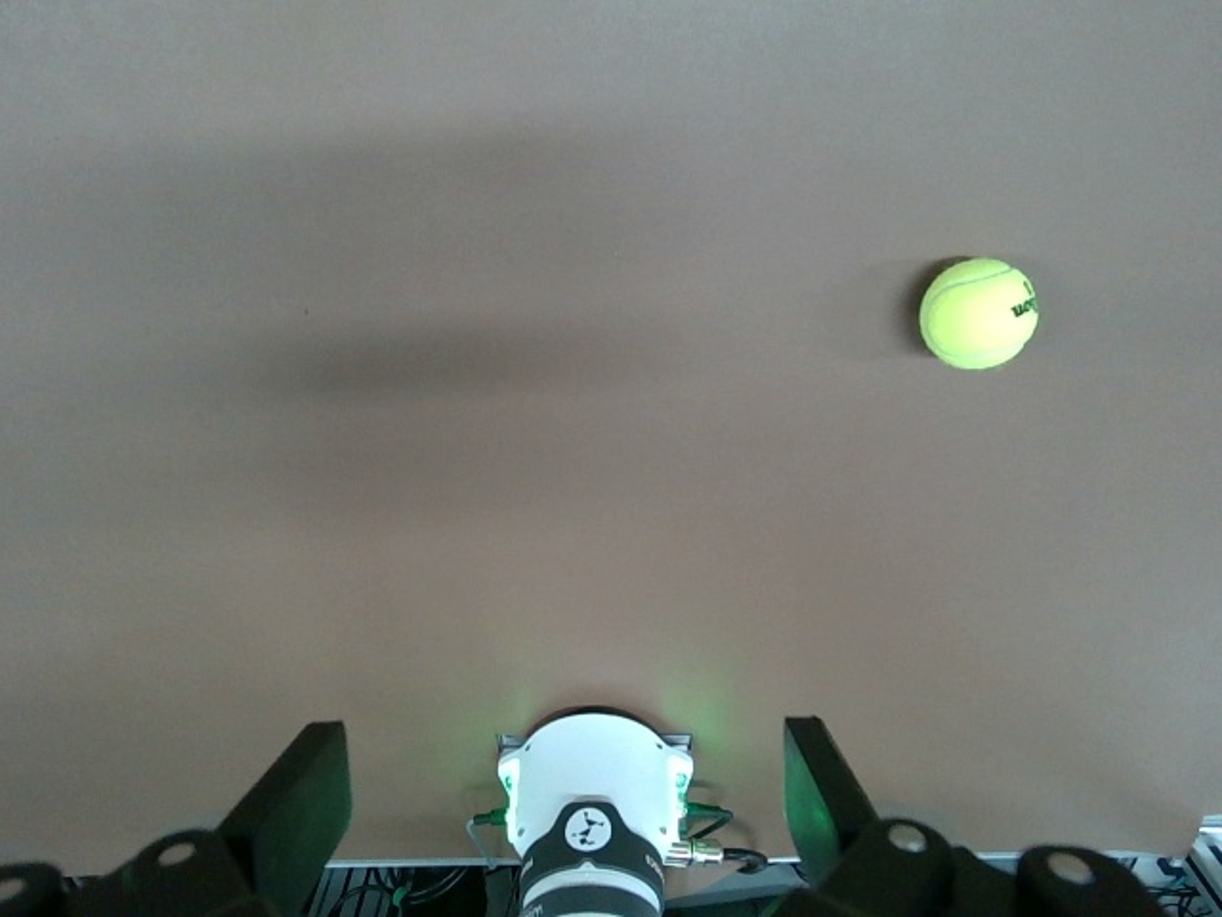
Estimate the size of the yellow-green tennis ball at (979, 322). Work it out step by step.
Real size ≈ 6.8 cm
Opposite edges: (979, 258), (979, 367)
Size in pixels = 367 - 258 = 109 px
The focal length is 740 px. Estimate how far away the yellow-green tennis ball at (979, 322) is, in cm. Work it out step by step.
Distance = focal length * real size / size in pixels = 740 * 6.8 / 109 = 46.2 cm
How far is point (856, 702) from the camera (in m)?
0.69
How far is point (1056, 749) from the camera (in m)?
0.72
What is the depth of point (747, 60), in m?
0.42
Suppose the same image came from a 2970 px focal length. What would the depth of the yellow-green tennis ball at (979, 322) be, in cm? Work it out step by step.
Distance = focal length * real size / size in pixels = 2970 * 6.8 / 109 = 185.3 cm
